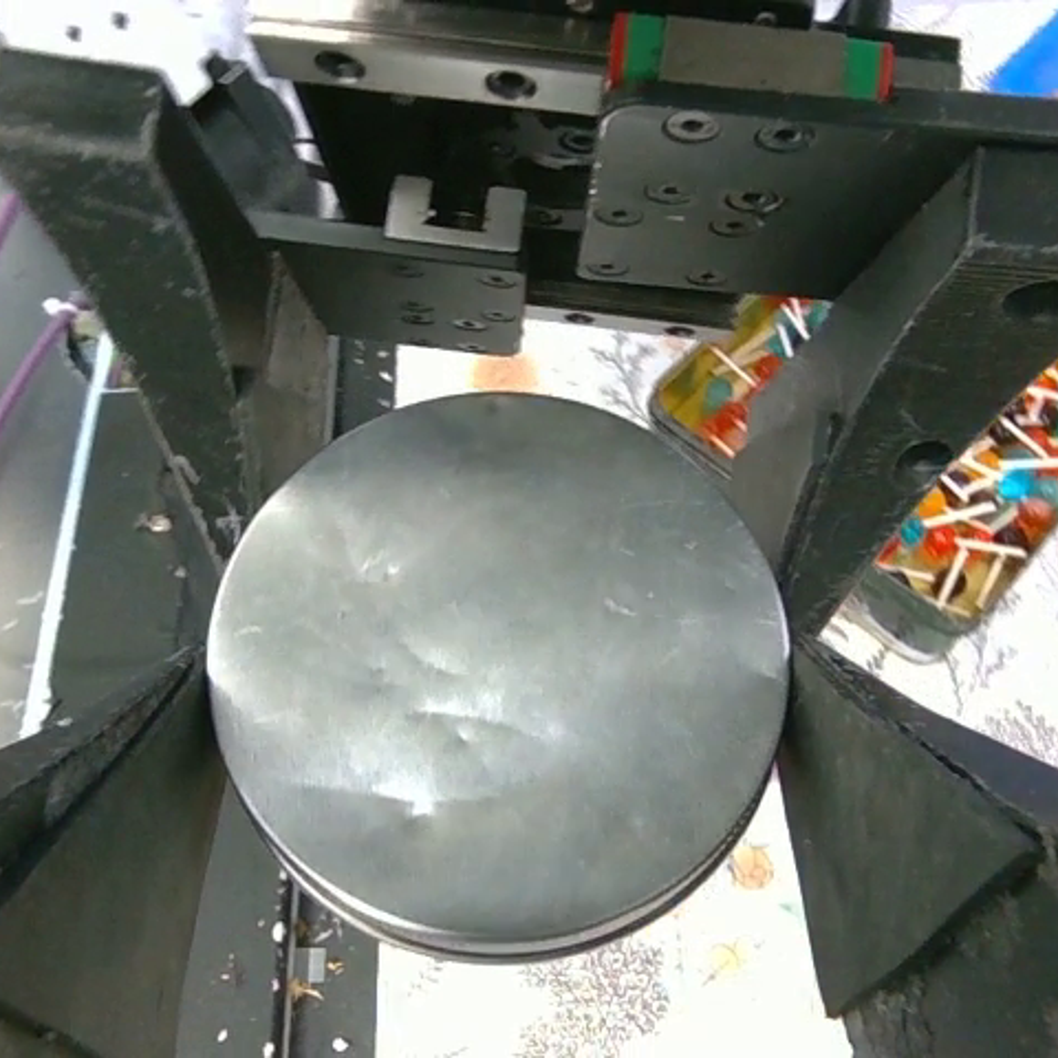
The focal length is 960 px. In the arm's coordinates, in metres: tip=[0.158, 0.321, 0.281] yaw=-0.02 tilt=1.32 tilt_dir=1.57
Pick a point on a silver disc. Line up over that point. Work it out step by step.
Silver disc: pixel (499, 629)
Going straight down, the gripper lands at: (499, 657)
Error right in the picture ~ 0.002 m
Error up in the picture ~ -0.002 m
Picture right, in the arm's axes = (cos(yaw), sin(yaw)) = (cos(-0.02), sin(-0.02)) = (1.000, -0.020)
Picture up, in the arm's axes = (-sin(yaw), cos(yaw)) = (0.020, 1.000)
Move = error right * picture right + error up * picture up = 0.002 * (1.000, -0.020) + (-0.002) * (0.020, 1.000) = (0.002, -0.002) m
Target = tip + move = (0.158, 0.321) + (0.002, -0.002) = (0.160, 0.319) m
Distance to move = sqrt(0.002**2 + (-0.002)**2) = 0.003 m
Lined up to begin with (within 0.02 m)? 0.003 < 0.02, so yes
